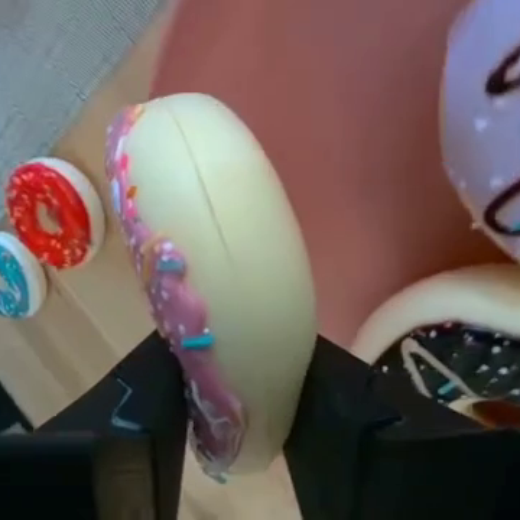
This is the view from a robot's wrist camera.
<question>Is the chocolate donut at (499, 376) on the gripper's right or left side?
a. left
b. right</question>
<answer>b</answer>
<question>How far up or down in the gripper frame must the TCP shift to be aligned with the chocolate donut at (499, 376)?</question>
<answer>0.004 m down.</answer>
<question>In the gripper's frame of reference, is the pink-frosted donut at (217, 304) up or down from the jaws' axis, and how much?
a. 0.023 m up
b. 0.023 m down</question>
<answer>a</answer>
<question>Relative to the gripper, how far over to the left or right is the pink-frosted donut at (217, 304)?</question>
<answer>0.006 m left.</answer>
